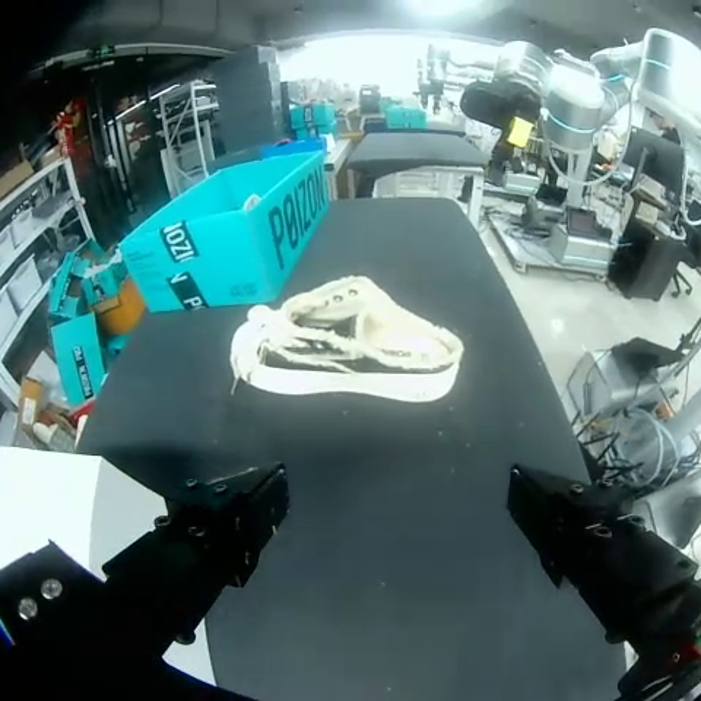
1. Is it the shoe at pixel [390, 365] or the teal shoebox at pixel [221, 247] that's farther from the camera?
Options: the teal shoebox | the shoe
the teal shoebox
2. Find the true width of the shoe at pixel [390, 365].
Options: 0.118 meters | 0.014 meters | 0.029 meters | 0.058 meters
0.118 meters
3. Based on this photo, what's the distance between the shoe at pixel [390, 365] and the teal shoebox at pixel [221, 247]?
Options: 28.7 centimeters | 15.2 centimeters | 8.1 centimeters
28.7 centimeters
